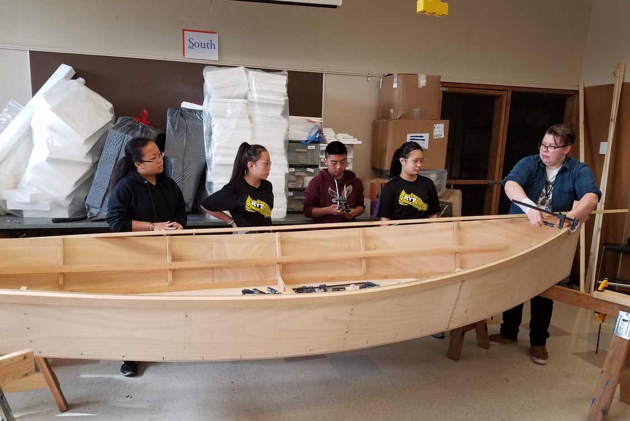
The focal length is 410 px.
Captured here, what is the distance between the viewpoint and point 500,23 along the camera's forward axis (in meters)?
4.63

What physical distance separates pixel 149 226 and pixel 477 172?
12.9 ft

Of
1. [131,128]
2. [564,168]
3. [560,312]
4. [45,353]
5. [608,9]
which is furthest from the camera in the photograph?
[608,9]

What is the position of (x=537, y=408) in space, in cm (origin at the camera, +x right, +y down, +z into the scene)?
(127, 113, 232)

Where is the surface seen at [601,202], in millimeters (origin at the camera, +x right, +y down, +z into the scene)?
(3200, -87, 4535)

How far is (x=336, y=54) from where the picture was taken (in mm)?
4151

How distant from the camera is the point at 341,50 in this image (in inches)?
164

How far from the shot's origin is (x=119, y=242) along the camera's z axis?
2.29m

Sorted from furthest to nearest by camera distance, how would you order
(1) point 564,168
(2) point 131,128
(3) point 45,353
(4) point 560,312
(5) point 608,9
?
(5) point 608,9 > (4) point 560,312 > (2) point 131,128 > (1) point 564,168 > (3) point 45,353

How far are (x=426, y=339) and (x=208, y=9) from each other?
344 centimetres

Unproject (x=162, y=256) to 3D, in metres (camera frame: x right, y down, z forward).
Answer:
(-0.88, 0.26, 2.36)

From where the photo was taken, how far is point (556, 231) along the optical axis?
95.2 inches

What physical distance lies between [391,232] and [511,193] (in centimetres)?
77

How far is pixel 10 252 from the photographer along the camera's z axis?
2147mm

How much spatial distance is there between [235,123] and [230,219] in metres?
0.95

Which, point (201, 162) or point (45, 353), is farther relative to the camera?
point (201, 162)

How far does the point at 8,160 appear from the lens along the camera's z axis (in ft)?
10.4

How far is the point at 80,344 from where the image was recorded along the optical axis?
1.64 metres

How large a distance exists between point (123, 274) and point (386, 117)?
292 centimetres

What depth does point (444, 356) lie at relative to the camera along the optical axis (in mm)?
2903

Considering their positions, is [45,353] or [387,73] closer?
[45,353]

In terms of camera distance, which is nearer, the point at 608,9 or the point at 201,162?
the point at 201,162

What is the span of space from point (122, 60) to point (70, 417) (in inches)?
112
